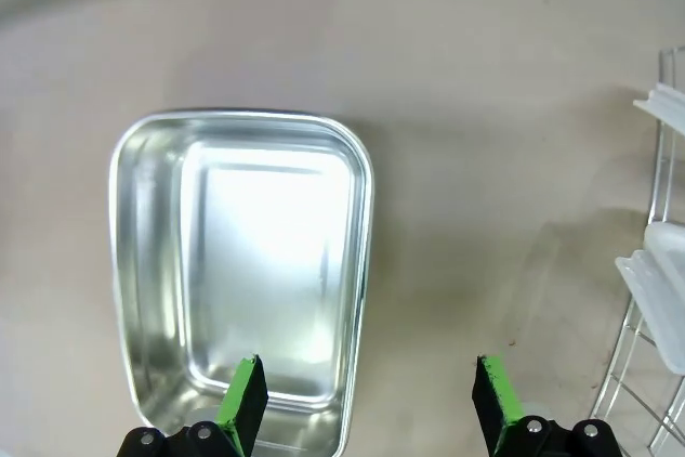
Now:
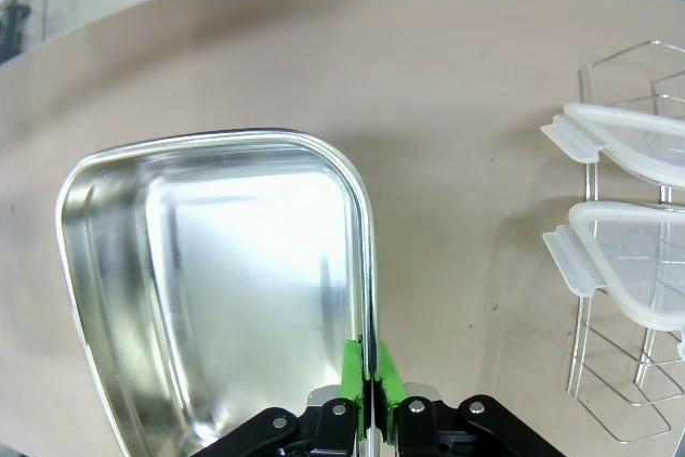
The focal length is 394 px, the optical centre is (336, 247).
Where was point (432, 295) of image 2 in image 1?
[431, 312]
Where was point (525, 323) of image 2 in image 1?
[545, 366]
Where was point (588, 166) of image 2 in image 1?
[658, 174]
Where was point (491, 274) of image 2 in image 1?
[516, 296]
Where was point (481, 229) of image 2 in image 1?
[513, 232]
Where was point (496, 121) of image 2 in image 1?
[555, 90]
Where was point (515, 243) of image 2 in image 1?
[555, 259]
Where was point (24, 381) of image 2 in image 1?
out of view
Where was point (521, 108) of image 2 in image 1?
[588, 80]
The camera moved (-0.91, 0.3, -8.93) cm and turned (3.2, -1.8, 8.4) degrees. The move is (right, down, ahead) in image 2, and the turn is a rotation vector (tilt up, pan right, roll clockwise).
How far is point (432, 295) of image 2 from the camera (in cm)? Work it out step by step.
Same point in image 1: (431, 312)
Lens distortion: small
With the camera's turn undone = (431, 312) rotated by (-3.2, 1.8, -8.4) degrees = (455, 320)
Parallax in y = 320 - 295 = 25 px
Pixels from centre = 320 - 247 = 73 px
Depth = (focal length * move down - pixels from centre * move ahead) / parallax = (394 * 0.3 - 73 * (-8.93)) / 25 = (118.2 - (-651.89)) / 25 = 770.09 / 25 = 30.8 cm
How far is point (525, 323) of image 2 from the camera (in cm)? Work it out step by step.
Same point in image 1: (545, 366)
Lens distortion: too large to triangulate
Estimated depth ≈ 29.3 cm
